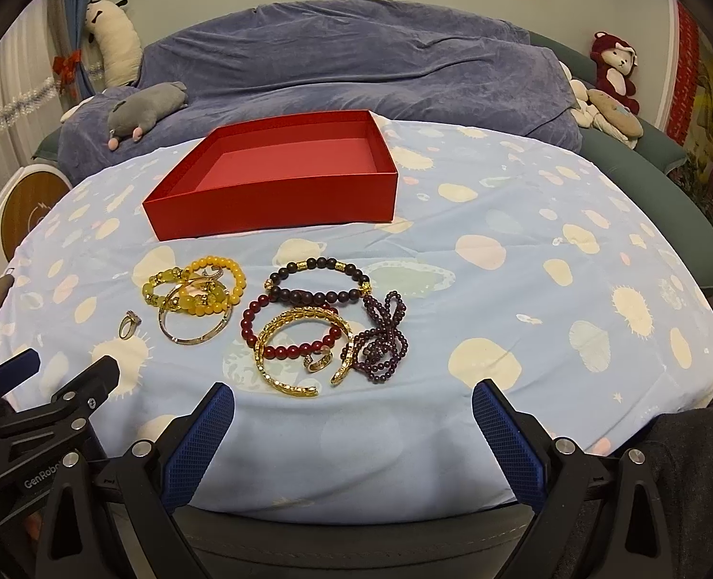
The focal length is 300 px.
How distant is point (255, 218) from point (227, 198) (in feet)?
0.108

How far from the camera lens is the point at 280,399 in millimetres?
155

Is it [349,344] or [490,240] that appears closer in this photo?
[349,344]

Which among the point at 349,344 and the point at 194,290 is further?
the point at 194,290

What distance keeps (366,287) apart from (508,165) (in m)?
0.339

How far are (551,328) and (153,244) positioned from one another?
370 mm

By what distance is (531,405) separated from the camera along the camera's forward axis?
0.480 ft

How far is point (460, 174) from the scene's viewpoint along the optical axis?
347 millimetres

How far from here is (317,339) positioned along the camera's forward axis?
0.608 feet

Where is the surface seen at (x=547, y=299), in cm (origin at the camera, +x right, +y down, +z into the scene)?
(15.4, 0.6, 20.4)

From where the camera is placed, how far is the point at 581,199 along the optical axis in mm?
333

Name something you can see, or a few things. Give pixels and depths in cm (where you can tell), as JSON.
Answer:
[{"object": "gold cuff", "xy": [300, 350], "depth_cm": 17.6}, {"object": "empty red box", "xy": [276, 180], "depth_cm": 22.7}, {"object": "cloth", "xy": [568, 293], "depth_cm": 20.9}, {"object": "purple bead string", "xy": [384, 341]}, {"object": "gold ring", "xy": [128, 324]}]

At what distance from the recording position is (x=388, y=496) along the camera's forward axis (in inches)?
4.74

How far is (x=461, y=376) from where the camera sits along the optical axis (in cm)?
16.4

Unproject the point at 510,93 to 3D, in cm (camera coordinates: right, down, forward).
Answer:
(64.1, -82.6, 91.6)

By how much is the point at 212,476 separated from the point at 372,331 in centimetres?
12.9

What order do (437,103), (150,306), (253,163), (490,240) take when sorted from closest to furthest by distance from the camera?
(150,306) < (490,240) < (253,163) < (437,103)

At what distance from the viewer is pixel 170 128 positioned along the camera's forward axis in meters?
0.827
